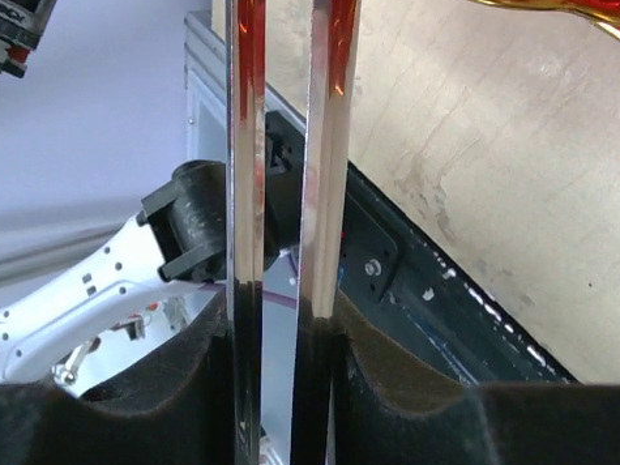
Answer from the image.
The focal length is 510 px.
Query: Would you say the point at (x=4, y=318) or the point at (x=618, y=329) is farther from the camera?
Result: The point at (x=4, y=318) is further away.
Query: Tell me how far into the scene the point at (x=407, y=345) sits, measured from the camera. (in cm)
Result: Its depth is about 40.9 centimeters.
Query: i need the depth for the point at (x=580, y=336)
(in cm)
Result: Somewhere near 28.8 centimeters.
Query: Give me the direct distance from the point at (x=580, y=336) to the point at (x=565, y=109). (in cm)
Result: That's roughly 12.4 centimeters.
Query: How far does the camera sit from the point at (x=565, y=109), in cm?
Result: I'd estimate 25.9 centimeters.
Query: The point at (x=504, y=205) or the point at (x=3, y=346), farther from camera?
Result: The point at (x=3, y=346) is further away.
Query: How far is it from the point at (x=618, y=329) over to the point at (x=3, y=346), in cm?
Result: The distance is about 42.5 centimeters.
